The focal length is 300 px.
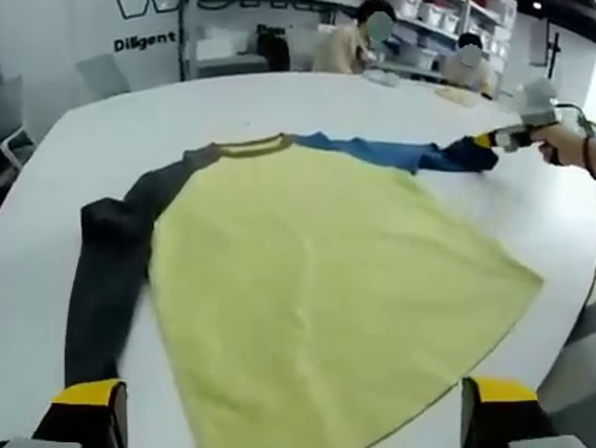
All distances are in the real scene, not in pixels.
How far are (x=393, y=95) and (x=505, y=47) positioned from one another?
4.461 m

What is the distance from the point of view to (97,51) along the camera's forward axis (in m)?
1.690

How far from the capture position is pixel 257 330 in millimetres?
205

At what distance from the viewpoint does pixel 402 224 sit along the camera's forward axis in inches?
12.60

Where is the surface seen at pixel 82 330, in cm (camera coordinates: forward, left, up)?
(18.0, 17.1, -7.9)

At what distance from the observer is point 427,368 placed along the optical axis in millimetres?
184

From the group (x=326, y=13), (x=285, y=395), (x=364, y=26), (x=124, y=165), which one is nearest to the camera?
(x=285, y=395)

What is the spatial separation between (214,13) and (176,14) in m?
0.331

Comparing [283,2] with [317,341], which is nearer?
[317,341]

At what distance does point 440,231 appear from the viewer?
0.317m

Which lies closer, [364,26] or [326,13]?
[364,26]

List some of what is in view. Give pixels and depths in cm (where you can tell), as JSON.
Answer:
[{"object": "yellow shirt", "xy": [319, 281], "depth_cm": 24.7}, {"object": "bench", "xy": [21, 293]}]

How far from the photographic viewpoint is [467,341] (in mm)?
203

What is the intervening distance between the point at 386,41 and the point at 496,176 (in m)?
3.281

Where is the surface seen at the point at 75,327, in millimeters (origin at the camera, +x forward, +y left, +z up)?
(181, 180, -79)

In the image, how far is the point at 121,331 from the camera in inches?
7.46

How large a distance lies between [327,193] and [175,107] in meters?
0.511

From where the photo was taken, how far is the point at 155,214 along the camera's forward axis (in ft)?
0.977
